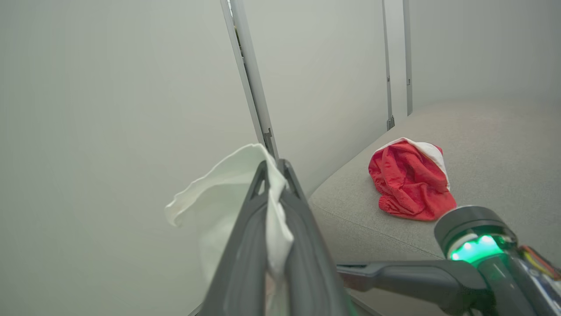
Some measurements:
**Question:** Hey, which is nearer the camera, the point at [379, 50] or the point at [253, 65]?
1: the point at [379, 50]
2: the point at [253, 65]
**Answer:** 2

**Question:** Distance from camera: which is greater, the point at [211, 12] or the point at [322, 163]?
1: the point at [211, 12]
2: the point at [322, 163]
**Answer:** 2

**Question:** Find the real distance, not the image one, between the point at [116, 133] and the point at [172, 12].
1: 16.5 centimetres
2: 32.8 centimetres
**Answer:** 2

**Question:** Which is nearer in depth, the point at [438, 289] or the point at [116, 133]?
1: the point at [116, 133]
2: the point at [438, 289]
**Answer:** 2

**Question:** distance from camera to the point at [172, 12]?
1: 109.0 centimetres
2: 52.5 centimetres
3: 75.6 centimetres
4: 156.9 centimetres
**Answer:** 2

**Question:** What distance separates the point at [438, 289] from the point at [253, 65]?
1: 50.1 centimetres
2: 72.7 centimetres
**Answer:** 2

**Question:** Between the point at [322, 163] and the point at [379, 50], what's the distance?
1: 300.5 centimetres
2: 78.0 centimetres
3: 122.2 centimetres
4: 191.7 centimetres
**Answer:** 2

